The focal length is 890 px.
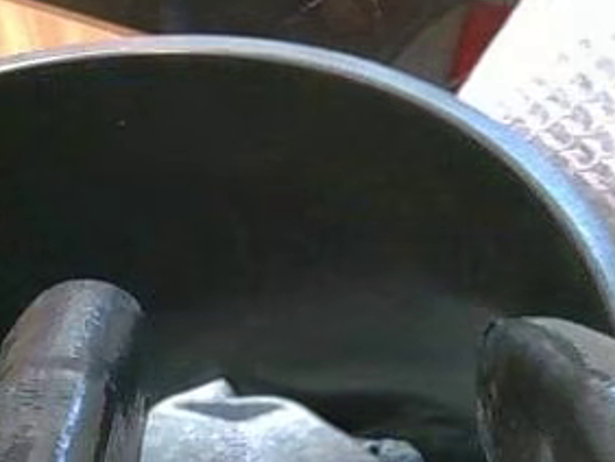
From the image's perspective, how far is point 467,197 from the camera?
23.4cm

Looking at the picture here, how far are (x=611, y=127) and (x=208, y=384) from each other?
0.208 m

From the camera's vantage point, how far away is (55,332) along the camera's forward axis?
80mm

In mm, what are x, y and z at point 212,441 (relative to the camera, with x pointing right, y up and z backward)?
(-37, -85, -352)

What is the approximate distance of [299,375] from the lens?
1.198 ft

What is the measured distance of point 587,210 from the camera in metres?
0.191

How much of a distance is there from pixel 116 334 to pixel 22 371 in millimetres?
13

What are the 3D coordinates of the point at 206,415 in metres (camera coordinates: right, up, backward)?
(-0.041, -0.077, -0.364)

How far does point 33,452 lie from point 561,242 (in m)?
0.151

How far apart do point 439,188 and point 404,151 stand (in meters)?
0.015

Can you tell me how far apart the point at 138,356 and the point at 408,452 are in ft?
0.821

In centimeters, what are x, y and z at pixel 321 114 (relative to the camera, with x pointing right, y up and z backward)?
(0.5, 3.5, -27.1)

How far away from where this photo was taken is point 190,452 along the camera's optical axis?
0.346 m

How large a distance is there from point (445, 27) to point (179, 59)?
19.8cm

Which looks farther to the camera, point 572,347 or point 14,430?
point 572,347

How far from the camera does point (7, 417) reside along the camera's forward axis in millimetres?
67

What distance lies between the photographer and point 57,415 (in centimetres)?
6.7

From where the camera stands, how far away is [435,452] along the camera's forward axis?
12.45 inches

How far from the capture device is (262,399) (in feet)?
1.195
